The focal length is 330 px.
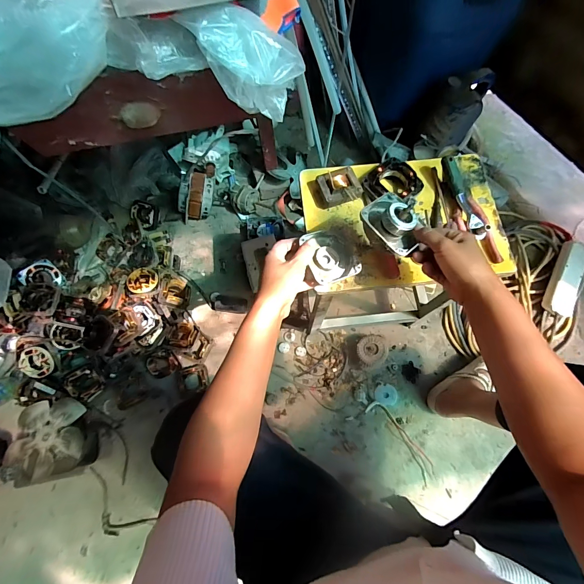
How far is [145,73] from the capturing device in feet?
1.146

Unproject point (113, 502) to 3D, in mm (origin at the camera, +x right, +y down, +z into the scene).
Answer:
(-429, 506, 784)

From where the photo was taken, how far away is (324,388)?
0.883 m

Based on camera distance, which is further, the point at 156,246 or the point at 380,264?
the point at 156,246

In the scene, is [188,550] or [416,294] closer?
[188,550]

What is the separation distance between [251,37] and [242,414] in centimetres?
40.9

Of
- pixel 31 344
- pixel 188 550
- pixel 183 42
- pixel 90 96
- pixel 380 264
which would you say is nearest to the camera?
pixel 188 550

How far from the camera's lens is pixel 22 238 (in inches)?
37.24

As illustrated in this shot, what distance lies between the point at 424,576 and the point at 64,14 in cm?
62.5

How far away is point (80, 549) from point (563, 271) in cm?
142.6

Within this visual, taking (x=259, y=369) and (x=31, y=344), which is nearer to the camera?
(x=259, y=369)

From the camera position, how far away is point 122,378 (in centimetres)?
86.9

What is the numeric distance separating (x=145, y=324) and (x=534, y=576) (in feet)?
2.778

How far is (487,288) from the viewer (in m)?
0.364

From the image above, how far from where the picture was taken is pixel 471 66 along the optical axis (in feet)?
2.831

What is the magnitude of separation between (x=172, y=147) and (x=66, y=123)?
66.8cm

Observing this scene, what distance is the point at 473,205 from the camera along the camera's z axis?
55.2 centimetres

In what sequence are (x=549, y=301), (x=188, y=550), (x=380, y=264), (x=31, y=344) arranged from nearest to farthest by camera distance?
(x=188, y=550)
(x=380, y=264)
(x=31, y=344)
(x=549, y=301)

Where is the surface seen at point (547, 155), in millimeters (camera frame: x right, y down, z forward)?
(920, -493, 1172)

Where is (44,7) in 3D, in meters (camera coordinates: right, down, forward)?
(-0.242, -0.277, 0.318)

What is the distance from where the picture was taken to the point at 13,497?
761mm

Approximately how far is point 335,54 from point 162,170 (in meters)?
0.622

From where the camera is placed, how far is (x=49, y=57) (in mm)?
335
